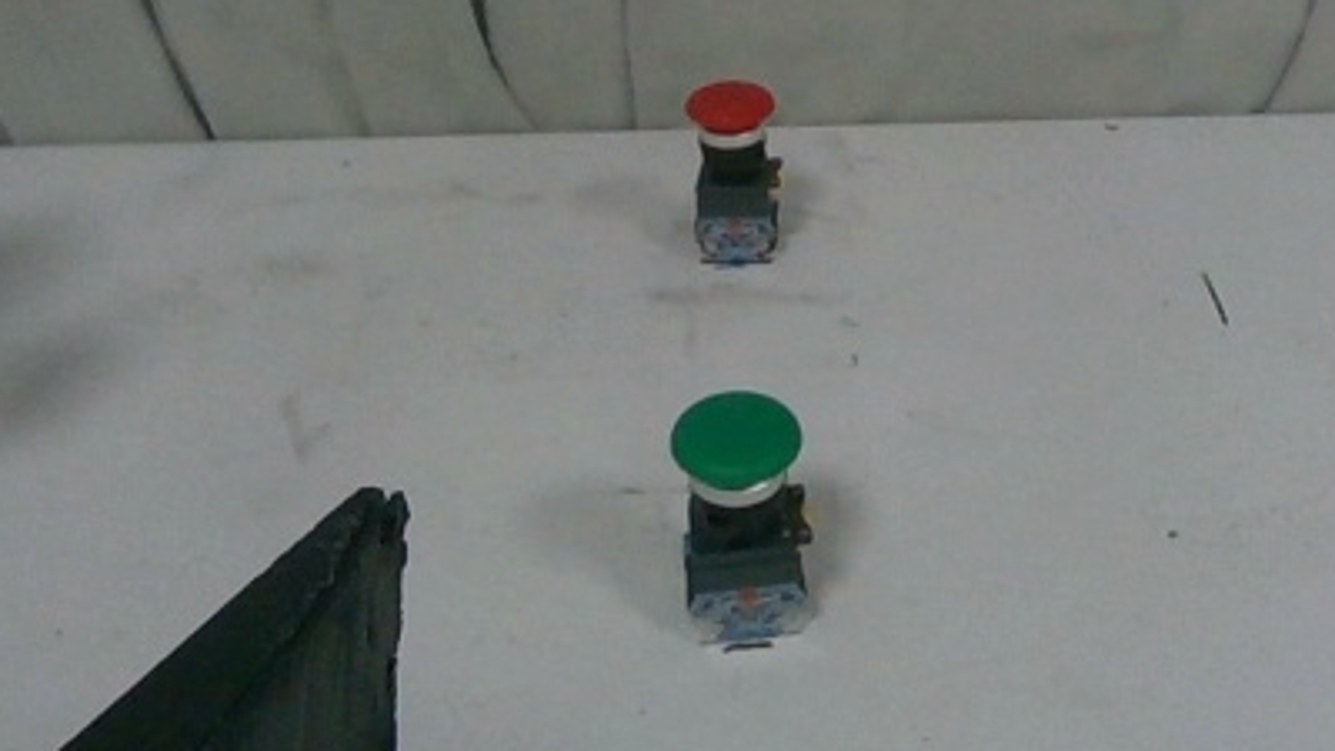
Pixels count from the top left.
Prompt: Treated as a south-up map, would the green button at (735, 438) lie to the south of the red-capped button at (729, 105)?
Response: no

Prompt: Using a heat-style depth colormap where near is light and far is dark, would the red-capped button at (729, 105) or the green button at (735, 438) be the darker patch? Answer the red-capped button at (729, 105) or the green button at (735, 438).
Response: the red-capped button

